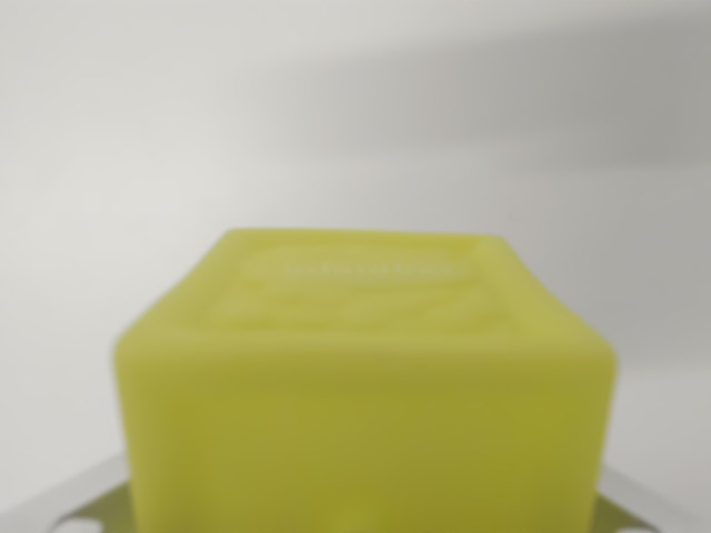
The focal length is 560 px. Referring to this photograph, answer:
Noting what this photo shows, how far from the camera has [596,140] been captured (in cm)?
29.4

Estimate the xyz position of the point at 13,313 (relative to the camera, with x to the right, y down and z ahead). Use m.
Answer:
(-0.201, 0.026, 0.325)

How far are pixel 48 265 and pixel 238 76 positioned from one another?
151 millimetres

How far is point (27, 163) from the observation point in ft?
0.984

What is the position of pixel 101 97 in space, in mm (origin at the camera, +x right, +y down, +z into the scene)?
(-134, -87, 289)

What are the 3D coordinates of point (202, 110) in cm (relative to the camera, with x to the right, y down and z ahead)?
(-8.3, -8.1, 29.0)

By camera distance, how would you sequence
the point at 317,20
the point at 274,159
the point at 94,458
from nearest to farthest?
the point at 317,20, the point at 274,159, the point at 94,458

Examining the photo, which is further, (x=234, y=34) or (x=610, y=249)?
(x=610, y=249)

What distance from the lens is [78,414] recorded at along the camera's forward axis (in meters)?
0.344

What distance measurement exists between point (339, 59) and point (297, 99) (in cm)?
2.9

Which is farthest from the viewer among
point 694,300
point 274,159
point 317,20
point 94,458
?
point 94,458

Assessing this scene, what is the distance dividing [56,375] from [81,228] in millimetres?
94

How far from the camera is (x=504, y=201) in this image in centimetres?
30.4

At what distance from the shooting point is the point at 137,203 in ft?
1.003

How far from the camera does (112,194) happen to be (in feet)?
0.998

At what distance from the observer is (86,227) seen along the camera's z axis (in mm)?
310

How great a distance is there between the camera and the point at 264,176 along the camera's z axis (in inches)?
11.82

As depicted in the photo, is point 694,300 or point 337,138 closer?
point 337,138

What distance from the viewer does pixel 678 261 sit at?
0.314m

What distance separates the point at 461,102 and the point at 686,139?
11.8cm

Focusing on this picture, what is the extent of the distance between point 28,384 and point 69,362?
31 mm

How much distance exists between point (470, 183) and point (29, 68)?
23.3cm

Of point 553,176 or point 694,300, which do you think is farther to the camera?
point 694,300
